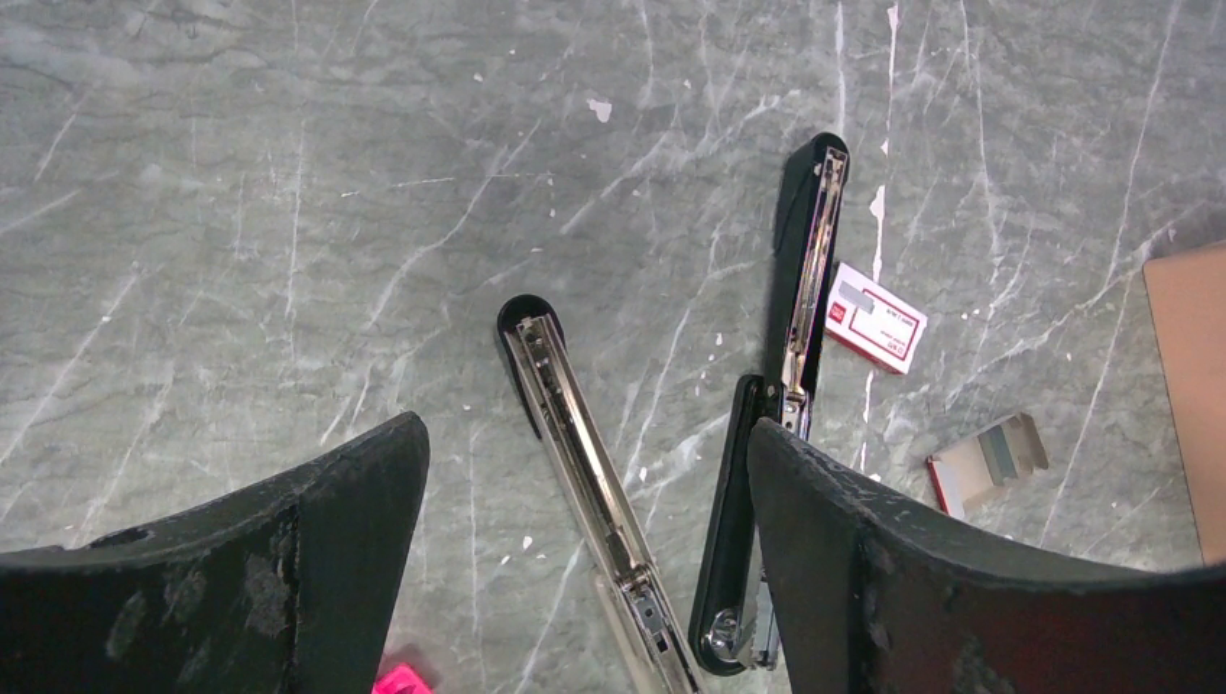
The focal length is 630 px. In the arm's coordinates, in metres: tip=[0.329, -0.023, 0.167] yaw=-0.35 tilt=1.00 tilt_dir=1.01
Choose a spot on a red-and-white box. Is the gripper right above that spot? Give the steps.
Red-and-white box: pixel (875, 321)
Where the gripper would land: (495, 411)
Offset right in the image ≈ 0.213 m
Offset up in the image ≈ 0.053 m
Image right, in the arm's axes = (cos(yaw), sin(yaw)) = (cos(-0.35), sin(-0.35)) = (0.939, -0.343)
Image up, in the arm's axes = (-sin(yaw), cos(yaw)) = (0.343, 0.939)
Move = offset right × image right + offset up × image up = 0.213 × (0.939, -0.343) + 0.053 × (0.343, 0.939) = (0.218, -0.023) m
Target = tip + move = (0.329, -0.023) + (0.218, -0.023) = (0.547, -0.046) m
Length of the move = √(0.218² + (-0.023)²) = 0.219 m
Lined up (within 0.02 m)? 0.219 ≥ 0.02, so no
